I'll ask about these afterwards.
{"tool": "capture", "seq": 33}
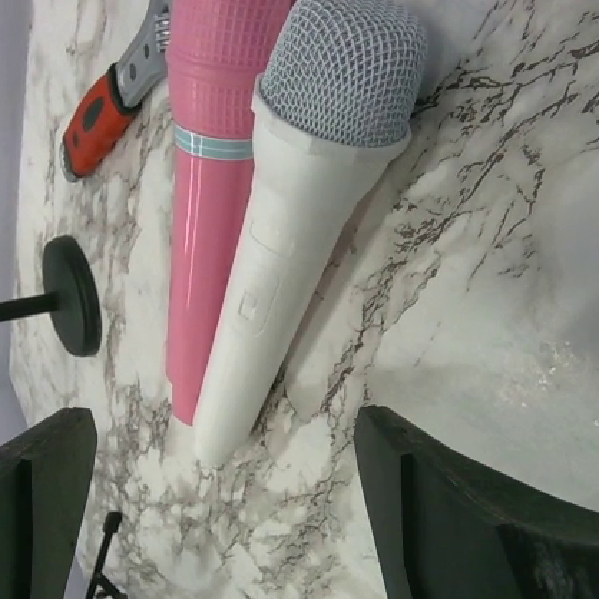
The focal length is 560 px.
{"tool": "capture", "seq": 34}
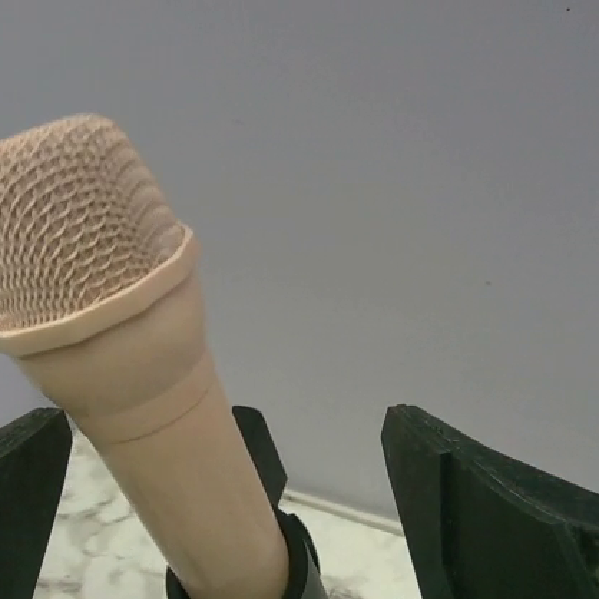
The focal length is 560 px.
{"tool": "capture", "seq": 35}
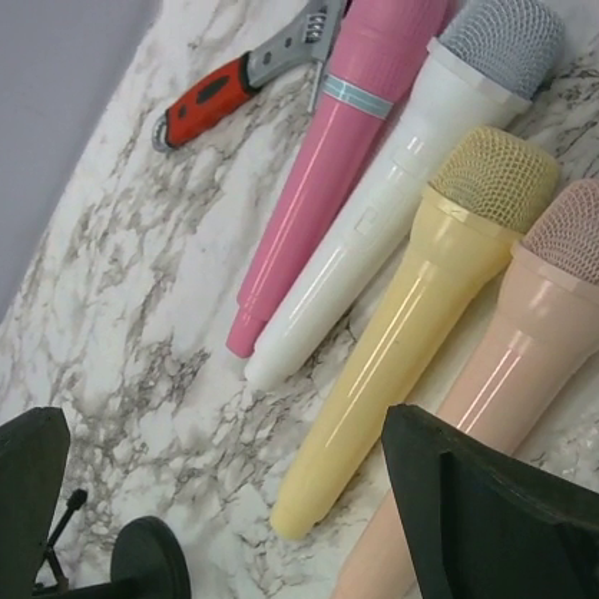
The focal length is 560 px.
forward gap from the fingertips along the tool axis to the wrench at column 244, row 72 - 314 millimetres
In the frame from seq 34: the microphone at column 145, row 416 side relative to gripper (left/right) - left
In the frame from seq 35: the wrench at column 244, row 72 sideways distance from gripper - right by 6 millimetres
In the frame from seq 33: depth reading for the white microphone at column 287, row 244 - 191 millimetres
